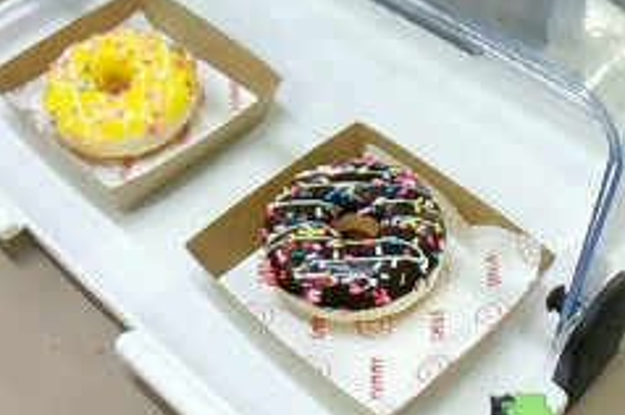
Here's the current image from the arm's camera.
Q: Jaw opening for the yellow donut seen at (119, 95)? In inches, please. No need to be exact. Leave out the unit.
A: 4
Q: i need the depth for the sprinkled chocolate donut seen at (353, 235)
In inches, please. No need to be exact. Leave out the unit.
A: 18
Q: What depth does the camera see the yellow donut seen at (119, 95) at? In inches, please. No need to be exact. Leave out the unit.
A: 22
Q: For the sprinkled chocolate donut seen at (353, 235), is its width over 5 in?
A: No
